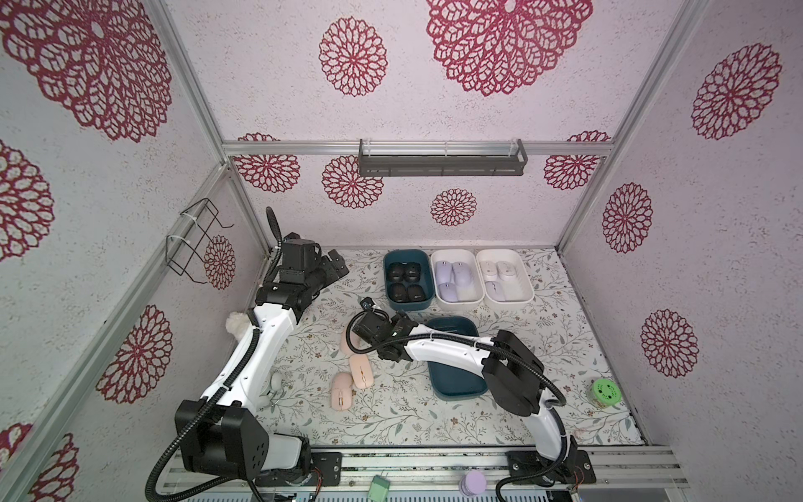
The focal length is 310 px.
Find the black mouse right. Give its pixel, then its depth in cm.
(394, 270), 113.0 cm
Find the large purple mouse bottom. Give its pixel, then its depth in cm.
(463, 272), 112.1 cm
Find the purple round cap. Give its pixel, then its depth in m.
(472, 483), 0.658 m
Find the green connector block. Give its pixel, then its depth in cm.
(379, 486), 71.1 cm
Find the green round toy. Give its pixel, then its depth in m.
(604, 392), 0.830 m
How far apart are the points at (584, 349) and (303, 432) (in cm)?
85.2
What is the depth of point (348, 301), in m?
1.079
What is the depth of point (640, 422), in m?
0.874
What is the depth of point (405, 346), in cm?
63.3
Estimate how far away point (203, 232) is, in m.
0.824
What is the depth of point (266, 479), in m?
0.742
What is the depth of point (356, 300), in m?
1.076
